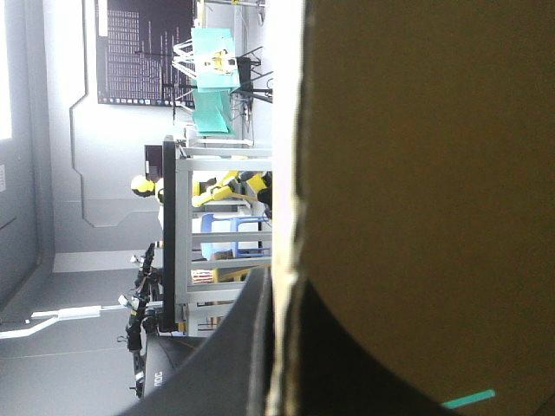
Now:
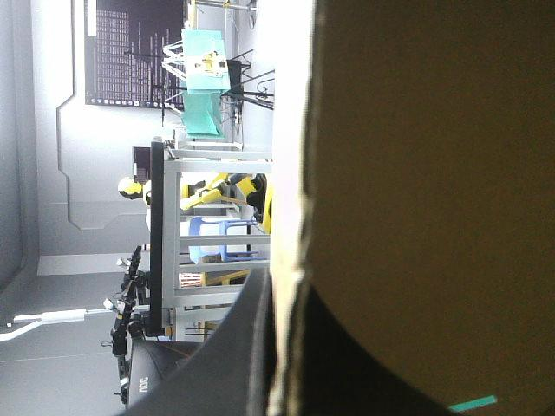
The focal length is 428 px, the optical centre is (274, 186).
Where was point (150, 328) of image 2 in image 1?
[164, 323]
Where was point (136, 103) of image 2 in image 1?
[147, 102]
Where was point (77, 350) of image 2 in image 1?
[93, 345]
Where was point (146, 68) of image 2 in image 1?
[156, 67]
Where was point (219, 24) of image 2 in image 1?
[228, 22]
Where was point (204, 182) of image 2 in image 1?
[215, 179]
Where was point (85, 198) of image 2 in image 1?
[99, 196]
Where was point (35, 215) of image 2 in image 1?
[50, 213]
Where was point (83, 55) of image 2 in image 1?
[95, 55]
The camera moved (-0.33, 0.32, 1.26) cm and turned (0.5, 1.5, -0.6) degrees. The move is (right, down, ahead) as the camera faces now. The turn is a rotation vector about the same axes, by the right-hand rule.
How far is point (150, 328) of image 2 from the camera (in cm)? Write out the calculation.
Same point in image 1: (164, 323)
Lens distortion: small
With the camera's turn undone = (164, 323) rotated by (-0.5, -1.5, 0.6) degrees = (150, 327)
Parallax in y = 327 − 328 = -1 px, too small to triangulate
Estimated depth ≈ 155.7 cm
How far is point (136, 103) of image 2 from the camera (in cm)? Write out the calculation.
Same point in image 1: (147, 102)
Lens distortion: small
With the camera's turn undone = (147, 102) rotated by (-0.5, -1.5, 0.6) degrees = (136, 104)
Parallax in y = 104 − 103 = 1 px, too small to triangulate
Estimated depth ≈ 413.5 cm
